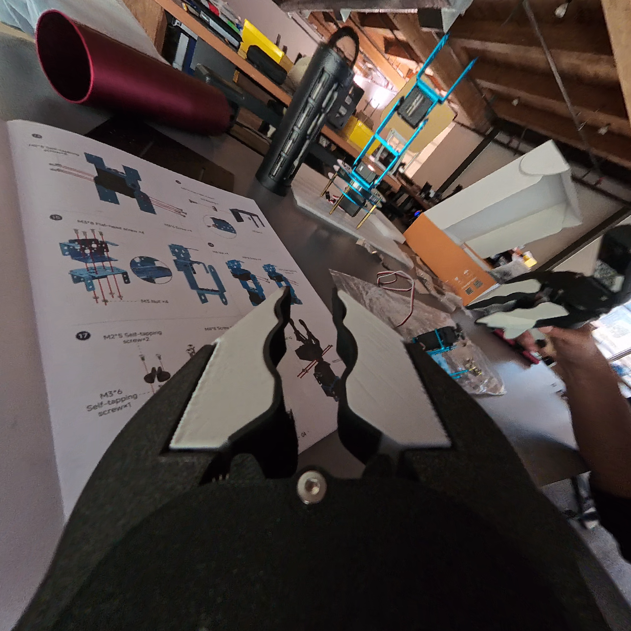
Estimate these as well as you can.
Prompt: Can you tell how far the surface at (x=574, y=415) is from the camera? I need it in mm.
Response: 397 millimetres

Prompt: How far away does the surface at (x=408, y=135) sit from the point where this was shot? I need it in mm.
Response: 626 millimetres

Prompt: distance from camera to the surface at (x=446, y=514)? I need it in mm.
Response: 48 millimetres

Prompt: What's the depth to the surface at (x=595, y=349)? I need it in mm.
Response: 365 millimetres

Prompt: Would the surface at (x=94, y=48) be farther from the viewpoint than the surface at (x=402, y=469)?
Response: Yes

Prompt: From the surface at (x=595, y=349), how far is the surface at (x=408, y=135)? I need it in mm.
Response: 565 millimetres

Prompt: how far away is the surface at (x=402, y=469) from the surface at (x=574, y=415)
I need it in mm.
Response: 508 millimetres

